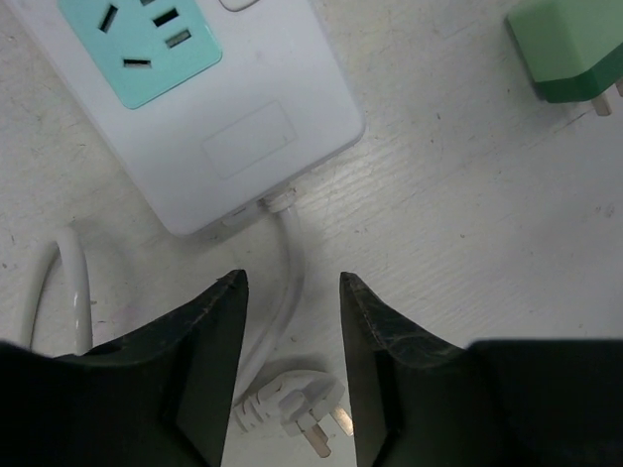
- depth to the surface at (379, 37): 155 mm
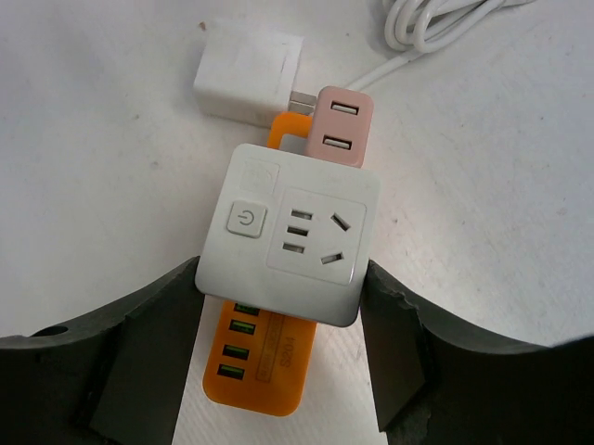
- depth to the surface at (44, 338): 70 mm
